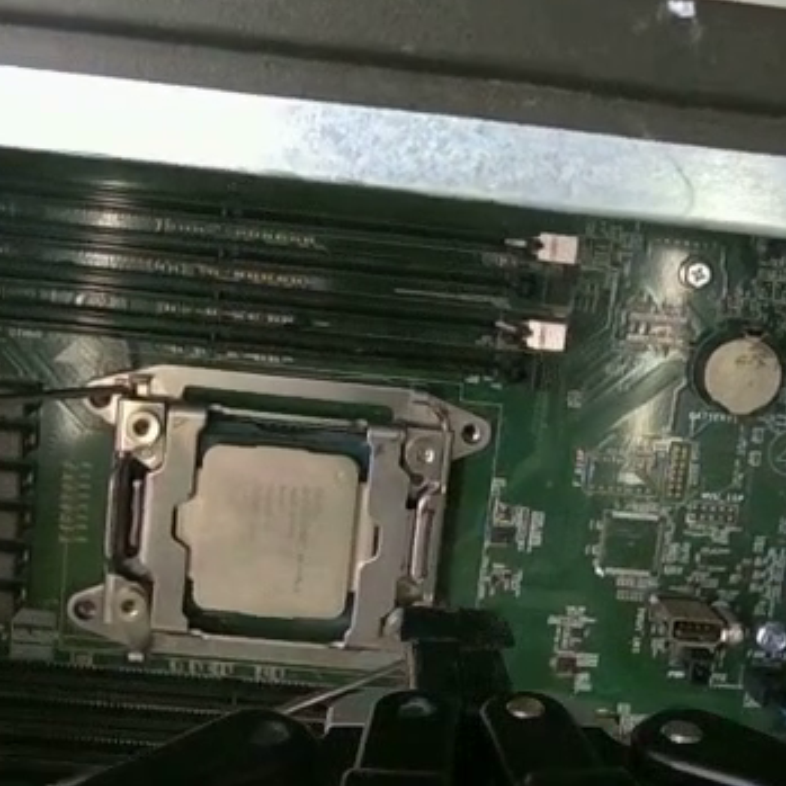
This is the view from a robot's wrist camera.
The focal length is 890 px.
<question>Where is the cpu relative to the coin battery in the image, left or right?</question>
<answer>Left</answer>
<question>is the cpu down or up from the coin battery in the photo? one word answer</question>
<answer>Down</answer>
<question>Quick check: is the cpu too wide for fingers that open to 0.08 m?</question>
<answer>No</answer>
